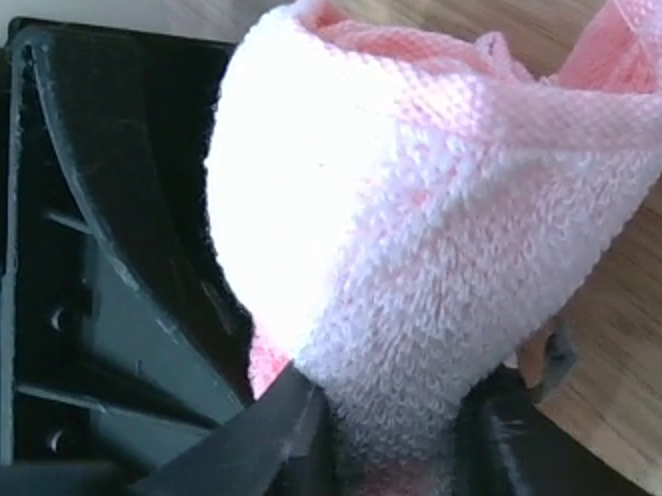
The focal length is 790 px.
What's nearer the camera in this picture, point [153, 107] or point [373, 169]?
Point [373, 169].
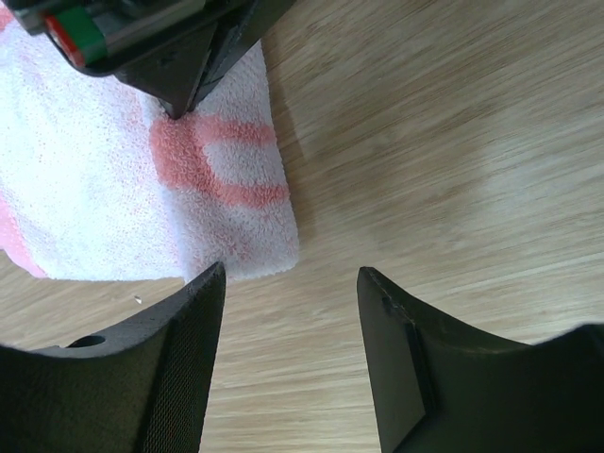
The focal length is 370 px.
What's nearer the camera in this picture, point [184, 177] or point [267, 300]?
Point [184, 177].
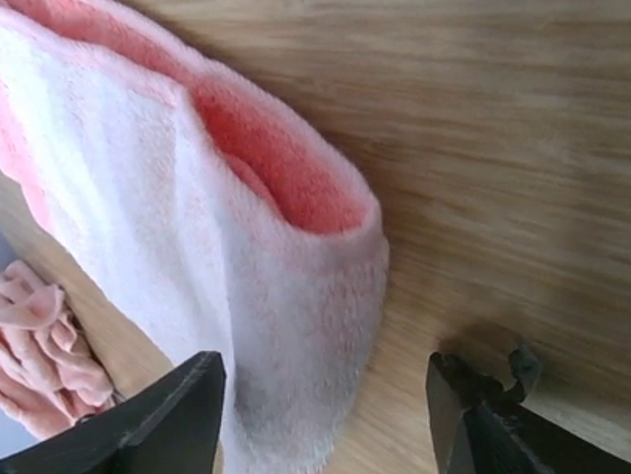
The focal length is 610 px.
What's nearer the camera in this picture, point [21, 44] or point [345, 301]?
Point [345, 301].
